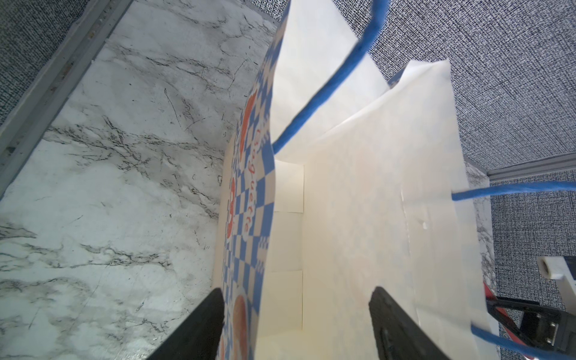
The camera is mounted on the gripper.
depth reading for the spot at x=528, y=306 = 27 centimeters
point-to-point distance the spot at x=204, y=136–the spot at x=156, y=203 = 11 centimeters
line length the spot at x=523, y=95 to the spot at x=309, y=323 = 69 centimeters
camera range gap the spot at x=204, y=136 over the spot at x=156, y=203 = 4 centimeters
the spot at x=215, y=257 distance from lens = 30 centimeters
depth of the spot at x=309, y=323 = 34 centimeters
